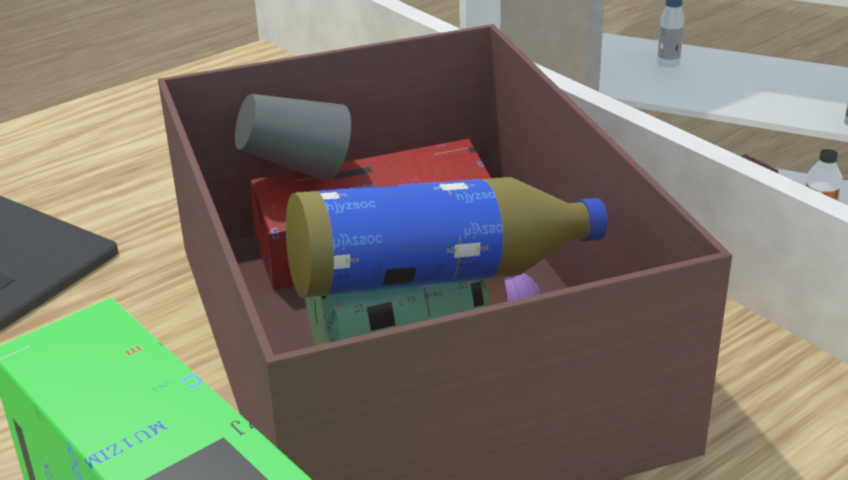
Confirm or deny: the cup is wider than 0.03 m. Return JSON.
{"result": true}
What does the bottle measure across? (Unit: metres) Return JSON.
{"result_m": 0.067}
From end to end, how long is the bottle? (Unit: metres) Return JSON.
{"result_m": 0.225}
Measure longest side of the cup. (Unit: metres) Return JSON.
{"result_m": 0.094}
Which one is more in the foreground, the bottle or the cup? Return JSON.
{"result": "bottle"}
